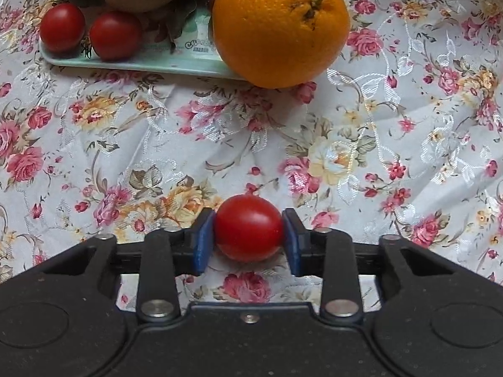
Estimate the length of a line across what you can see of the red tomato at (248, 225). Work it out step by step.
True size ≈ 3.0 cm
Edges: (248, 194), (248, 261)
Size in the image = 261 − 194 = 67 px
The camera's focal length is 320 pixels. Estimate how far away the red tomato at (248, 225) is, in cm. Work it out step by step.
Distance from the camera = focal length × true size / size in the image = 320 × 3.0 / 67 = 14.3 cm
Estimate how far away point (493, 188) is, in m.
0.173
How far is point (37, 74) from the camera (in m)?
0.179
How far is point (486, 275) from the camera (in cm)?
15.6
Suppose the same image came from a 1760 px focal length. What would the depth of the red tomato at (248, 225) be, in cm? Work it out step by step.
Distance from the camera = focal length × true size / size in the image = 1760 × 3.0 / 67 = 78.8 cm
